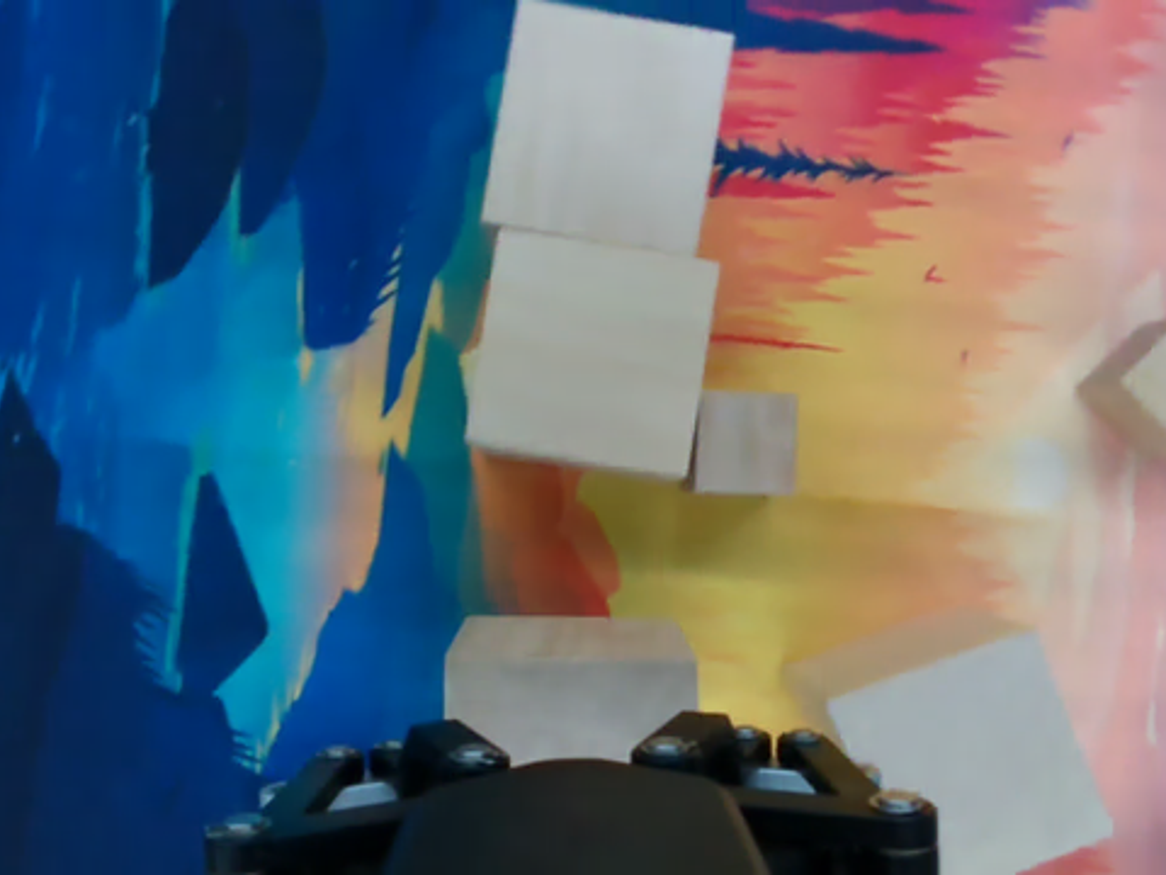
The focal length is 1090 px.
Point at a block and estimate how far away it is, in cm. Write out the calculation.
Pixel: (613, 76)
Edge pixels: (499, 109), (715, 145)
Size in the image = sqrt((715 - 499)^2 + (145 - 109)^2) = 219 px
Real size ≈ 5.9 cm
Distance from the camera = focal length * real size / size in the image = 1090 * 5.9 / 219 = 29.4 cm
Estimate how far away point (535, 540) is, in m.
0.351
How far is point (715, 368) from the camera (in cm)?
35.3
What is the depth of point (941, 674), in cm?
29.0
